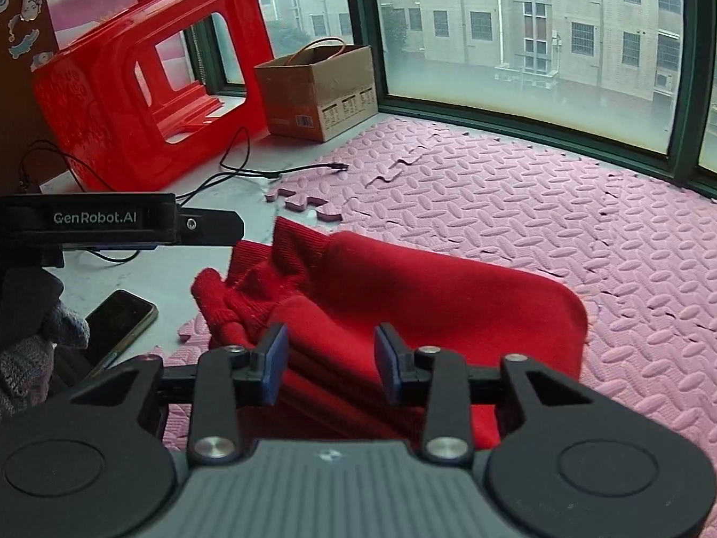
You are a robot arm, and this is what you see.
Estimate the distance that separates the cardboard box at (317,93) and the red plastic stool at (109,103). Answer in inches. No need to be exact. 13 inches
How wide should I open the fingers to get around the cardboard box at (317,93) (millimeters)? 217 millimeters
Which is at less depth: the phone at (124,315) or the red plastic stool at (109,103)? the phone
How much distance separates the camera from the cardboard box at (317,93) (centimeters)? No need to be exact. 63 centimeters
